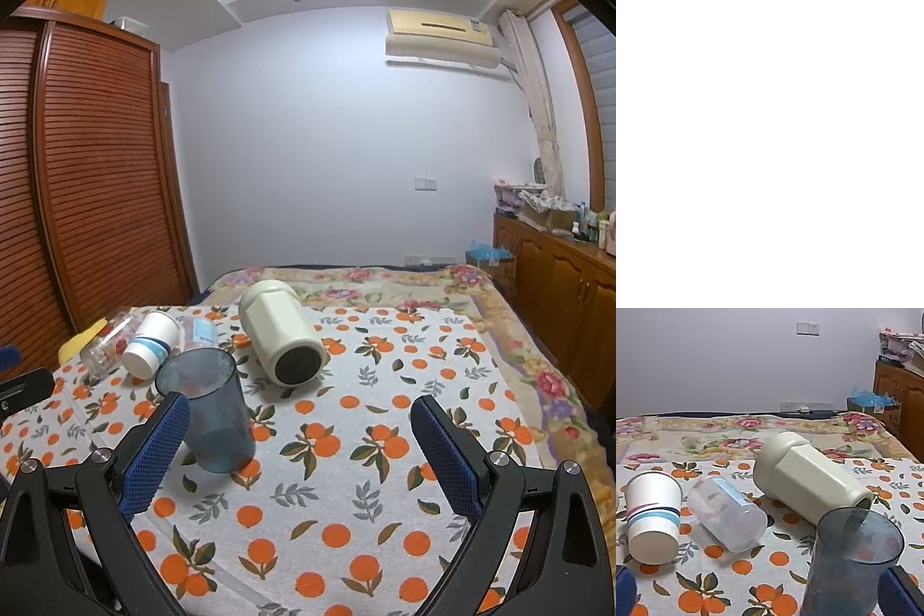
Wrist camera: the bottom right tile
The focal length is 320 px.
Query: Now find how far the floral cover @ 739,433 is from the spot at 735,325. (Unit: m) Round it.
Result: The distance is about 1.11 meters.
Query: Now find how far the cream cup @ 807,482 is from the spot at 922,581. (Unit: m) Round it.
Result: The distance is about 0.17 meters.
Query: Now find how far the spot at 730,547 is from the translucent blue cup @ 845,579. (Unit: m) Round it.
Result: The distance is about 0.15 meters.
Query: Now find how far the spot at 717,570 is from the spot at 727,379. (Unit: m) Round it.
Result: The distance is about 2.08 meters.
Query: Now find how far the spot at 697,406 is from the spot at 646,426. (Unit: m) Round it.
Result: The distance is about 0.99 meters.
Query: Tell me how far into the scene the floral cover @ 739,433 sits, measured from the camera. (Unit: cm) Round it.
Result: Looks like 137 centimeters.
